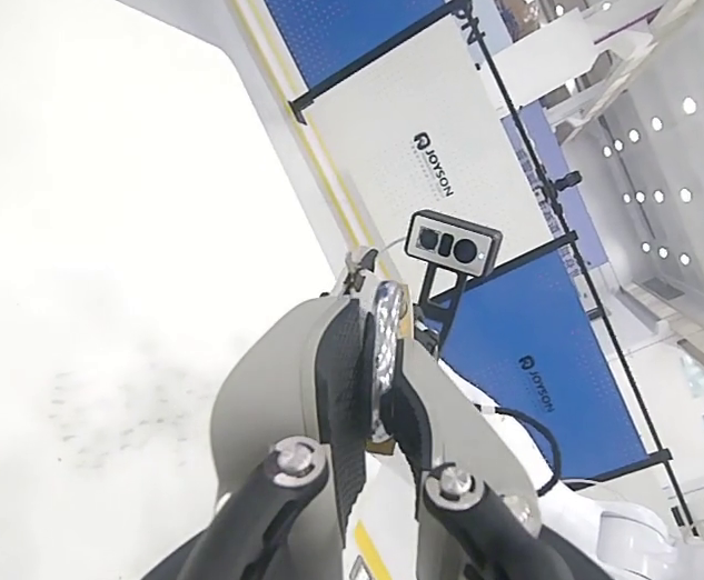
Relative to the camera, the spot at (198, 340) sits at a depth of 17.6 inches.
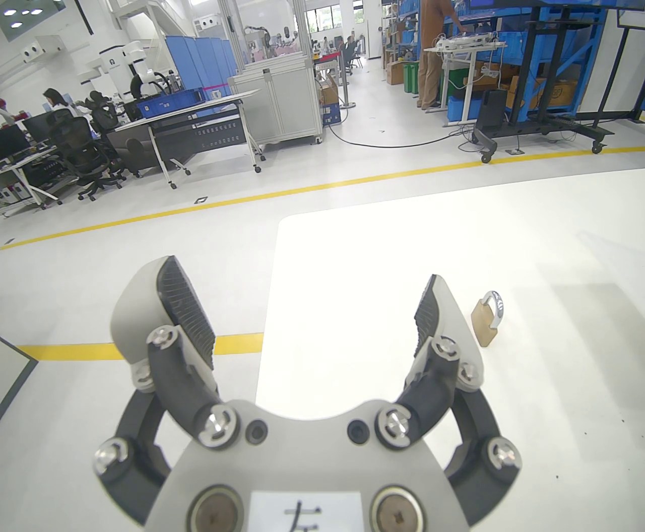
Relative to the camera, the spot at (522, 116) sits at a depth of 85.8 inches.
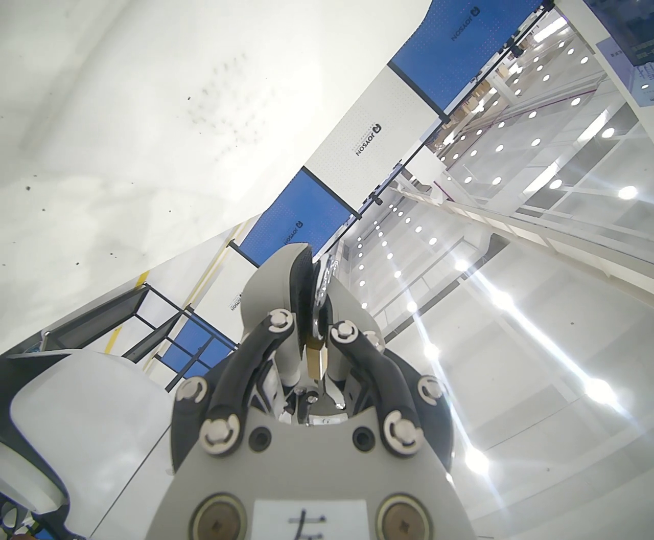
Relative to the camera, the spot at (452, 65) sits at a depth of 96.5 inches.
